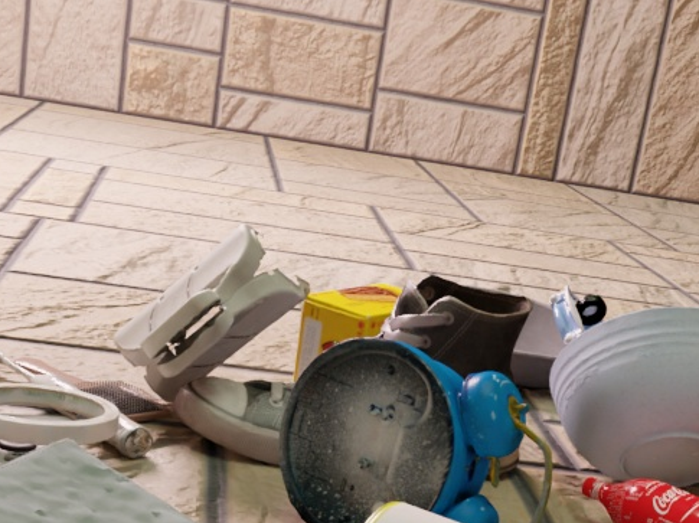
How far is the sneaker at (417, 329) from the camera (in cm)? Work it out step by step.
Edge pixels: (193, 431), (524, 297)
Physical size across the line of sight ~ 23.4 cm
Size in the image = sqrt((524 - 193)**2 + (431 - 297)**2) = 357 px
Focal length ~ 1320 px
Distance = focal length * physical size / size in the image = 1320 * 23.4 / 357 = 86.5 cm
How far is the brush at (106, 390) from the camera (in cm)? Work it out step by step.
Edge pixels: (29, 358), (158, 421)
Physical size across the line of sight ~ 9.8 cm
Size in the image = sqrt((158 - 29)**2 + (421 - 358)**2) = 144 px
Distance = focal length * physical size / size in the image = 1320 * 9.8 / 144 = 89.8 cm
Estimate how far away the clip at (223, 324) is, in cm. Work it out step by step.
Edge pixels: (157, 395), (297, 278)
Physical size across the line of sight ~ 12.1 cm
Size in the image = sqrt((297 - 157)**2 + (395 - 278)**2) = 182 px
Distance = focal length * physical size / size in the image = 1320 * 12.1 / 182 = 87.8 cm
